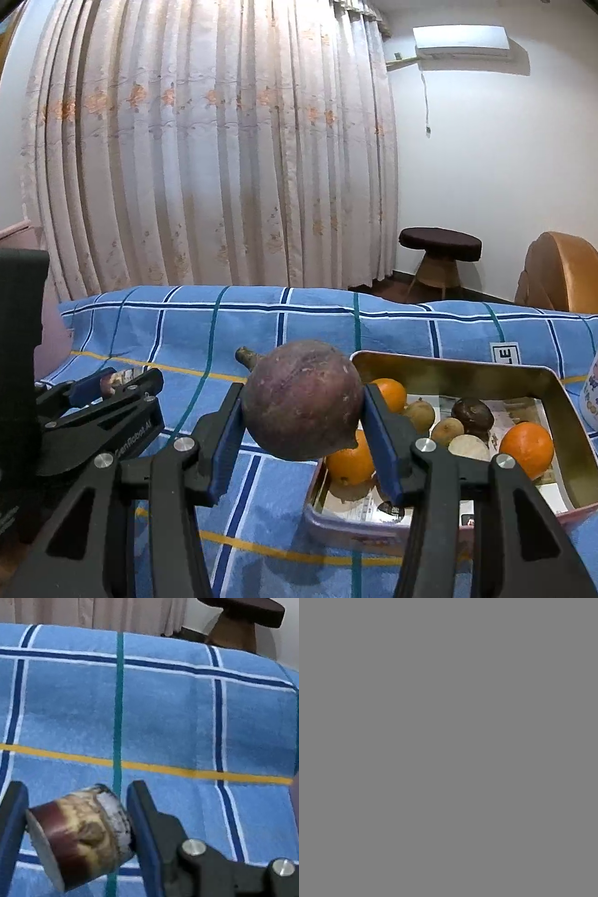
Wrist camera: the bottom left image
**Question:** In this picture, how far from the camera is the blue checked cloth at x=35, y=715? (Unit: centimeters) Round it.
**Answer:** Approximately 22 cm.

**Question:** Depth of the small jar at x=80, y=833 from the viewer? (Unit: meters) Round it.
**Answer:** Approximately 0.10 m.

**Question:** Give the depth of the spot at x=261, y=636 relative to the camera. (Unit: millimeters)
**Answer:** Approximately 2250 mm.

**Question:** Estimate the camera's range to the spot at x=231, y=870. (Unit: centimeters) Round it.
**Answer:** Approximately 8 cm.

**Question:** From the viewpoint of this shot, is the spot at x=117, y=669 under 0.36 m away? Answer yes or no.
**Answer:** Yes.

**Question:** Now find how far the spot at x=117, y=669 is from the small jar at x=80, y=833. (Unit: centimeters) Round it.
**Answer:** Approximately 16 cm.

